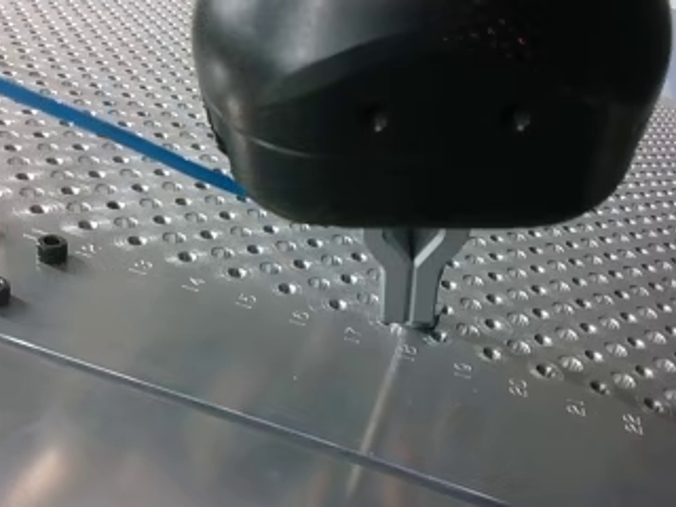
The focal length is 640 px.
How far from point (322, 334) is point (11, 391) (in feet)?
0.31

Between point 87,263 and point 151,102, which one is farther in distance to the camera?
point 151,102

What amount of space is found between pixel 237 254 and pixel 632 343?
167 mm

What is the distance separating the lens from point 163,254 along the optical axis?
9.60 inches

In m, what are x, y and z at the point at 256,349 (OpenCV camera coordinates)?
(-0.026, 0.031, 0.208)

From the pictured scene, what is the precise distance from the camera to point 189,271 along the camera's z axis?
23.8 cm

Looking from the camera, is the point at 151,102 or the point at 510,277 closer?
the point at 510,277

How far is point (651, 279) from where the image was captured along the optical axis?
318mm

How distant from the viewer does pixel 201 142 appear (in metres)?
0.34

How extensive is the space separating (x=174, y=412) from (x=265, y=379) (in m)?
0.03

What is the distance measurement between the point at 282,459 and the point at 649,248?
271mm

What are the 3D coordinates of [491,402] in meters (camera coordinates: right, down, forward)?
(0.051, 0.049, 0.210)

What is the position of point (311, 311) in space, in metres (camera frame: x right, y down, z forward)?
(-0.010, 0.021, 0.232)

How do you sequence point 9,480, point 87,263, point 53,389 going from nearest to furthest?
point 9,480 → point 53,389 → point 87,263

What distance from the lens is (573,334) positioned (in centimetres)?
25.9

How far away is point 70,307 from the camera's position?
206mm

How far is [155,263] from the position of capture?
237 mm

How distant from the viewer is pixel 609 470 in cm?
19.4

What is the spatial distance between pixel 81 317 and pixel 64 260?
1.30 inches

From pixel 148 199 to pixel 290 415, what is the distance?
134 mm

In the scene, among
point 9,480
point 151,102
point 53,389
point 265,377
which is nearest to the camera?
point 9,480

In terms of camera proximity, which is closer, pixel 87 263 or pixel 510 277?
pixel 87 263

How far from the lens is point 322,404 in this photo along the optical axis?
7.57 inches
